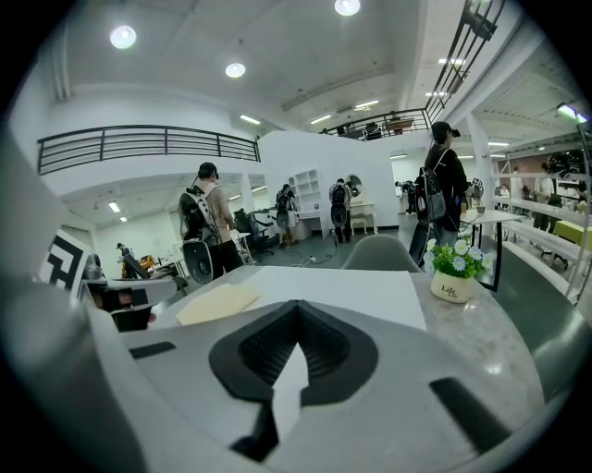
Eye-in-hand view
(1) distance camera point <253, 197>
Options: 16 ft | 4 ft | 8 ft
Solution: 16 ft
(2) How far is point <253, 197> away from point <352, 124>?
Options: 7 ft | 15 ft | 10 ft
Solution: 15 ft
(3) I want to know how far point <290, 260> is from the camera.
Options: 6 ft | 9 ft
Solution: 9 ft
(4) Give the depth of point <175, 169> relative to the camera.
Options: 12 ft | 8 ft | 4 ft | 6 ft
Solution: 8 ft
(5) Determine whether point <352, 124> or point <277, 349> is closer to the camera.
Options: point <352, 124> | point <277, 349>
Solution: point <277, 349>
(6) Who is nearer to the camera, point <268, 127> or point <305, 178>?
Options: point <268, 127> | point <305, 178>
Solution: point <305, 178>
